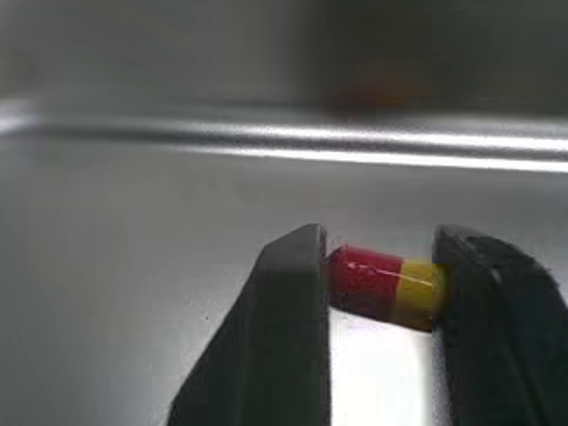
Estimate the camera's range to the spot at pixel x=205, y=231.
A. 6.1 cm
B. 10.5 cm
B.
What distance separates the red-yellow capsule at x=387, y=285 from the camera?
A. 4.6 cm
B. 9.5 cm
B.
In this photo, does the spot at pixel x=415, y=84 lie less than 30 cm from the point the shot was taken from?
A. No
B. Yes
B.
Estimate the distance between the camera and the spot at pixel x=530, y=142.
A. 18.3 cm
B. 11.1 cm
C. 4.1 cm
D. 6.7 cm
B.
